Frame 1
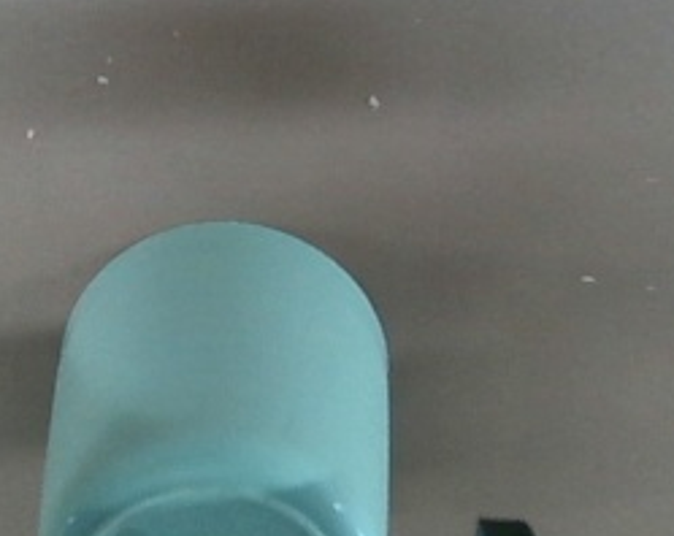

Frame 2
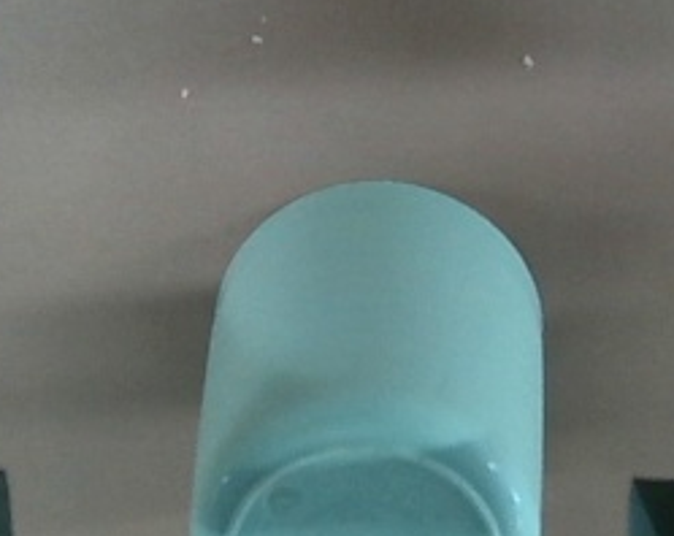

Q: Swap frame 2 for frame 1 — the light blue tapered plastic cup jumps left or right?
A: Left
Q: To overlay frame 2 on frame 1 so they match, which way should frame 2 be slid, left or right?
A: Left
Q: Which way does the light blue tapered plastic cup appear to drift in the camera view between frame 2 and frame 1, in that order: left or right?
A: Left
